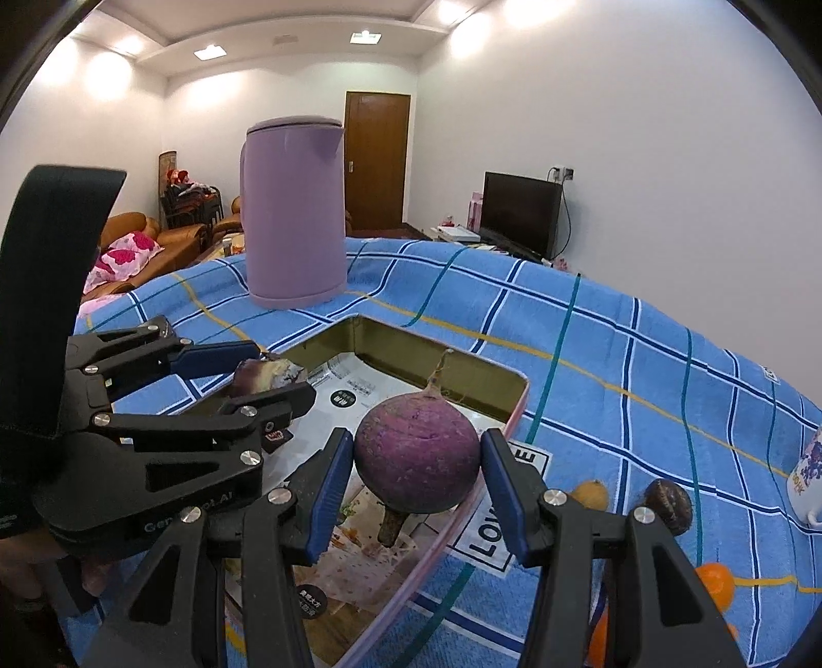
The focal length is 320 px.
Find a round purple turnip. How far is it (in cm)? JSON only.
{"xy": [415, 446], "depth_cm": 10.0}
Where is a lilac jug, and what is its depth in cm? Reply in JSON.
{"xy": [292, 177], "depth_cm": 28.0}
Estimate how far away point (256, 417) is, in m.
0.111
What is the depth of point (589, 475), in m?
0.177
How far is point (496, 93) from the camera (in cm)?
178.7
